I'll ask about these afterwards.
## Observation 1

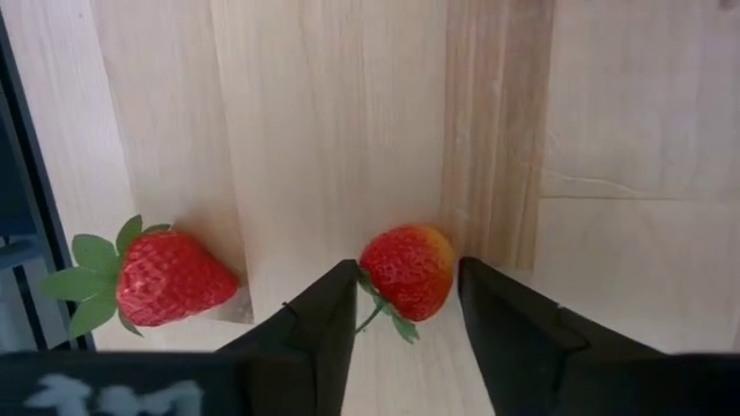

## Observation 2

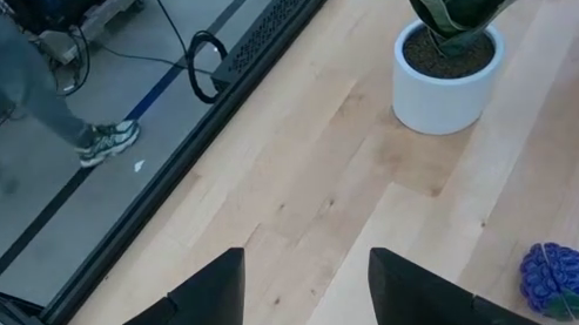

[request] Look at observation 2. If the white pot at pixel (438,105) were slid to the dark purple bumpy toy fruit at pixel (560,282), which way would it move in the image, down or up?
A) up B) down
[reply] B)
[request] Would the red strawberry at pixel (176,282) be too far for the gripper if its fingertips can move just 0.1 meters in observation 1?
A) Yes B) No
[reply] B)
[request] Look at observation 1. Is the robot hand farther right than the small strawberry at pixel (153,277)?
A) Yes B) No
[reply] A)
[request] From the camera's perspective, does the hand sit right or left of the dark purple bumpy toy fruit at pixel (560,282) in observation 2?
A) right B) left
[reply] B)
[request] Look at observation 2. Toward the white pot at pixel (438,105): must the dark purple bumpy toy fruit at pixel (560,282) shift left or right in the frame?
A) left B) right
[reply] A)
